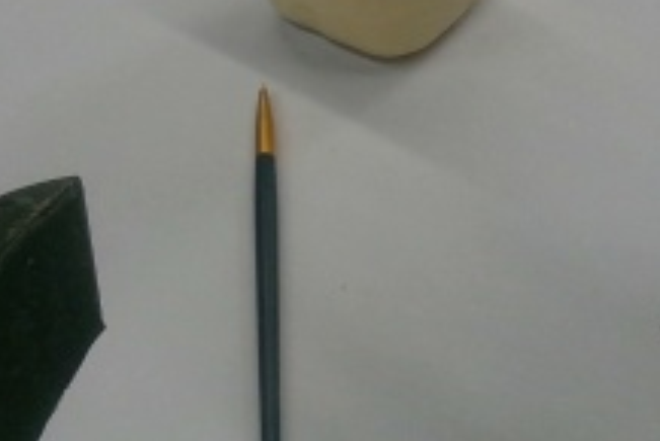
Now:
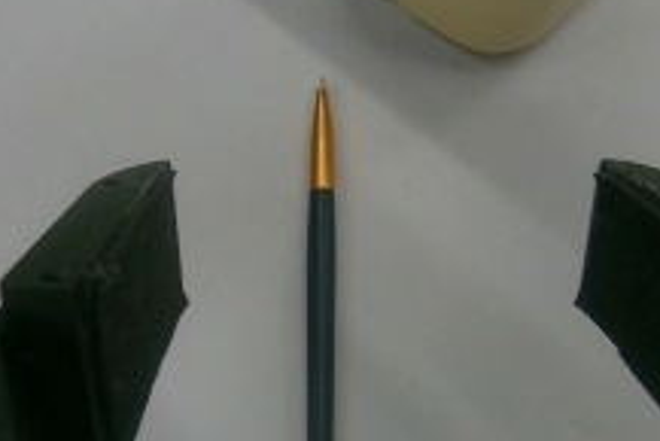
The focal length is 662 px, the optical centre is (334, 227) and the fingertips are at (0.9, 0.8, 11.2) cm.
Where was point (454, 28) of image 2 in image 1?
[362, 39]
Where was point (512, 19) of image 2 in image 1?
[403, 21]
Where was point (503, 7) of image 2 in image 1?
[395, 14]
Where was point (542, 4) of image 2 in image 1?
[425, 9]
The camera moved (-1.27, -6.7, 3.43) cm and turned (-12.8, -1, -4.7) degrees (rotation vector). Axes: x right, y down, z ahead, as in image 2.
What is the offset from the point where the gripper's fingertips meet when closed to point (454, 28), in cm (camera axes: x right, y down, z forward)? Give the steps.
Match in image 1: (362, 39)
Lens distortion: small
With the camera's turn undone = (362, 39) rotated by (12.8, 1, 4.7) degrees = (400, -131)
Disparity in y = -131 - 28 = -159 px
Pixels from centre = -131 - 227 = -358 px
Depth = (focal length * move down - pixels from centre * move ahead) / disparity = (662 * (-6.7) - (-358) * 3.43) / (-159) = (-4435.4 - (-1227.94)) / (-159) = -3207.46 / (-159) = 20.2 cm
Right of the camera = (x - centre x) * depth / focal length = (454 - 334) * 20.2 / 662 = 3.7 cm
Down from the camera = (y - centre y) * depth / focal length = (28 - 227) * 20.2 / 662 = -6.1 cm
Offset = (right, down, depth) - fingertips = (3.7, -6.1, 20.2) - (0.9, 0.8, 11.2) = (2.8, -6.9, 9.0) cm
Between the fingers? no
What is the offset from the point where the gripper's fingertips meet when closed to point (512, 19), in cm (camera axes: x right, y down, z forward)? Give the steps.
Match in image 1: (403, 21)
Lens distortion: small
With the camera's turn undone = (403, 21) rotated by (12.8, 1, 4.7) degrees = (447, -149)
Disparity in y = -149 - 19 = -168 px
Pixels from centre = -149 - 227 = -376 px
Depth = (focal length * move down - pixels from centre * move ahead) / disparity = (662 * (-6.7) - (-376) * 3.43) / (-168) = (-4435.4 - (-1289.68)) / (-168) = -3145.72 / (-168) = 18.7 cm
Right of the camera = (x - centre x) * depth / focal length = (512 - 334) * 18.7 / 662 = 5.0 cm
Down from the camera = (y - centre y) * depth / focal length = (19 - 227) * 18.7 / 662 = -5.9 cm
Offset = (right, down, depth) - fingertips = (5.0, -5.9, 18.7) - (0.9, 0.8, 11.2) = (4.1, -6.7, 7.5) cm
Between the fingers? no
